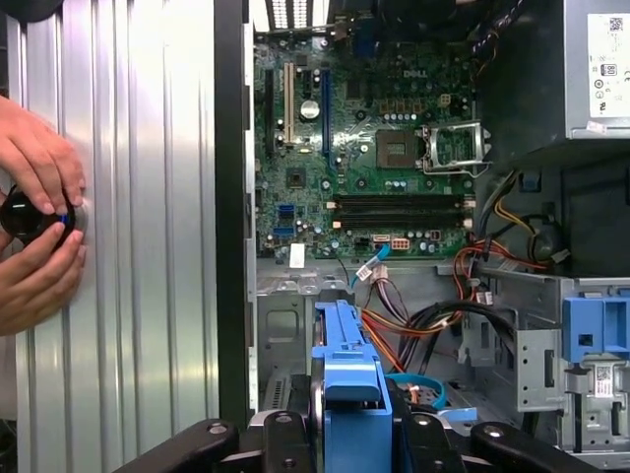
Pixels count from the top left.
[request] In this picture, how far from the camera is point 591,260, in millimeters?
[reply] 392 mm
[request] Next, the distance between point 352,97 and point 338,38. I need it in millimeters.
[reply] 61 mm
[request] Please tell me the depth of point 338,38 as seen from the camera. I need it in millimeters.
[reply] 412 mm
[request] What distance is point 352,97 from the camera at, in millimeters?
[reply] 425 mm
